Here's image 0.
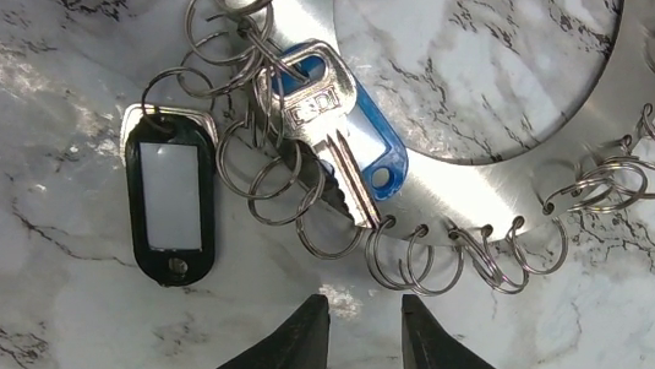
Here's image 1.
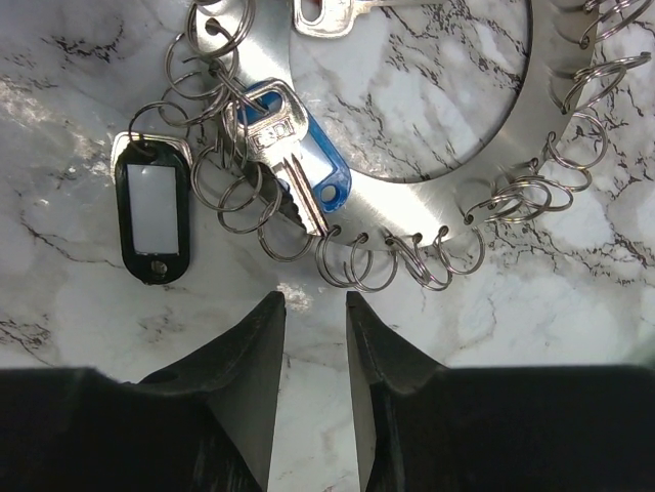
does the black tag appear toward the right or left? left
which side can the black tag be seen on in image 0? left
